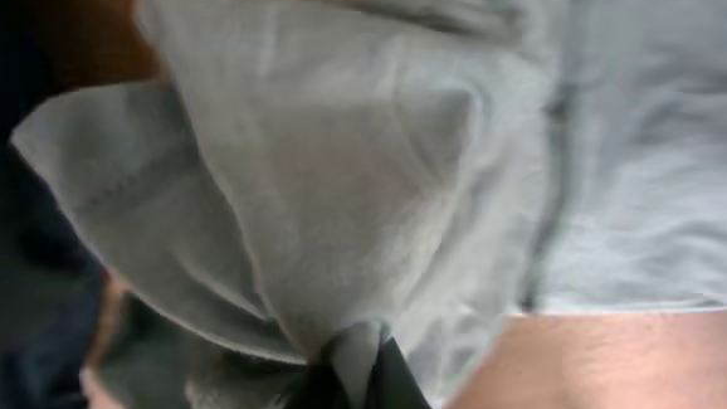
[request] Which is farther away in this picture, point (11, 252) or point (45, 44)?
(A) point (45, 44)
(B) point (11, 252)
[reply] A
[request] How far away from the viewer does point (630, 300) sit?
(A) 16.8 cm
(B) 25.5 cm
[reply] B
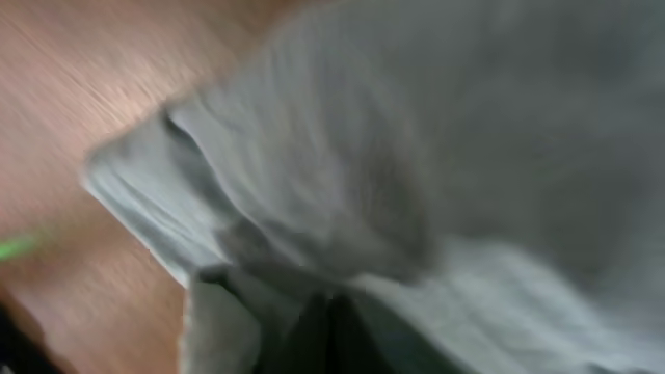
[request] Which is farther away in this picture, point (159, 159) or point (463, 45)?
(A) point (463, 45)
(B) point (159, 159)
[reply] B
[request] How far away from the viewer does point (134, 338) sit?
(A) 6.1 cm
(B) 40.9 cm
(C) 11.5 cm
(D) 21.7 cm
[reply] D
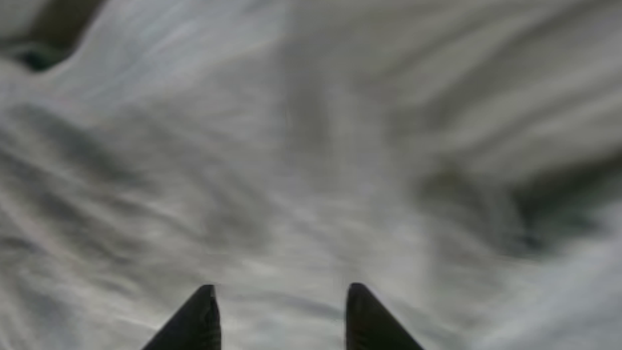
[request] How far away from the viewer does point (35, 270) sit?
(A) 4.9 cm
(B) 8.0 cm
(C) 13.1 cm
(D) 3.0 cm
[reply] C
